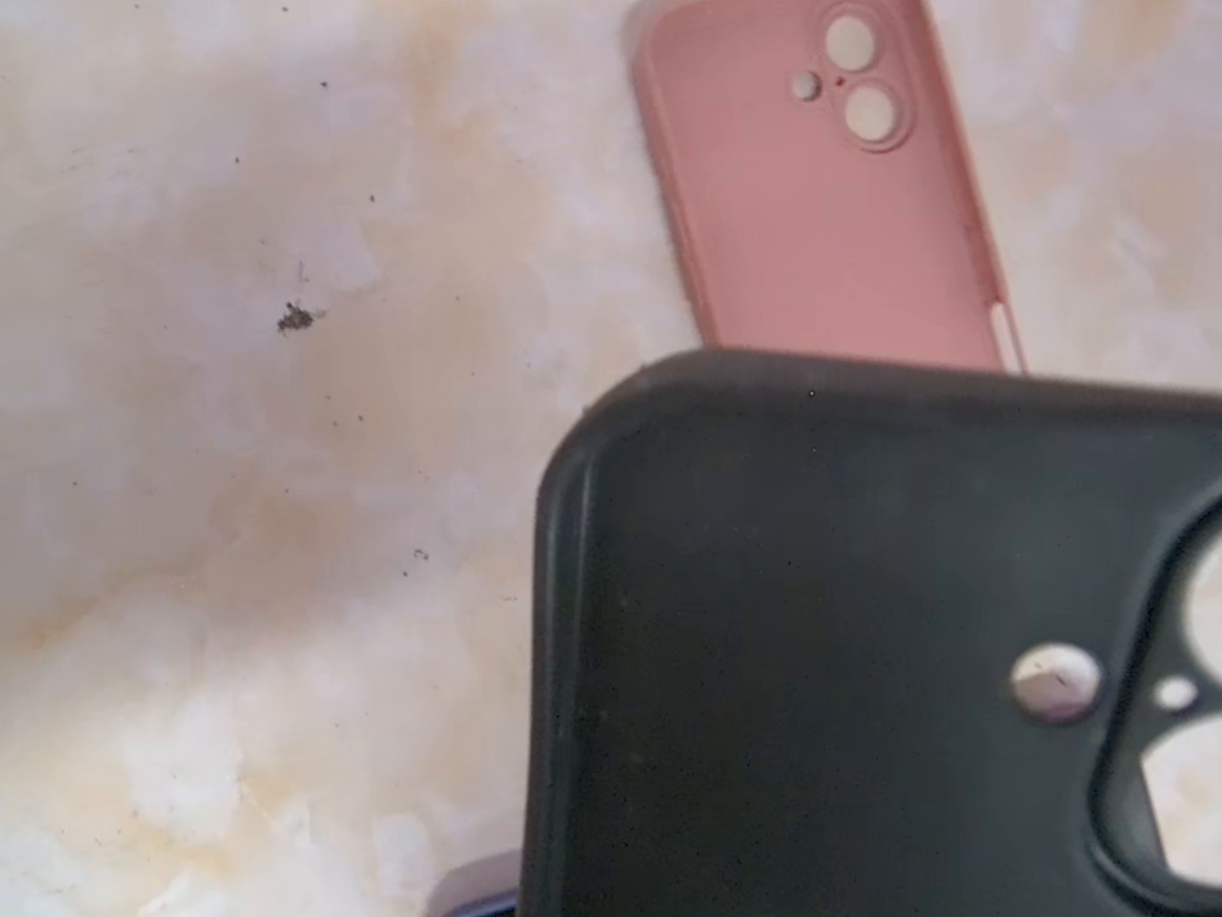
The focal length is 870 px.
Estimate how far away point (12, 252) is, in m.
0.197
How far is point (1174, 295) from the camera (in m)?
0.230
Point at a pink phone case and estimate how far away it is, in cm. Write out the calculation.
Location: (834, 245)
Edges: (671, 225), (964, 147)
Apparent size = √((964 − 671)² + (225 − 147)²) = 303 px
Actual size ≈ 8.0 cm
Depth = focal length × actual size ÷ apparent size = 870 × 8.0 ÷ 303 = 23.0 cm
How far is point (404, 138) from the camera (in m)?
0.209
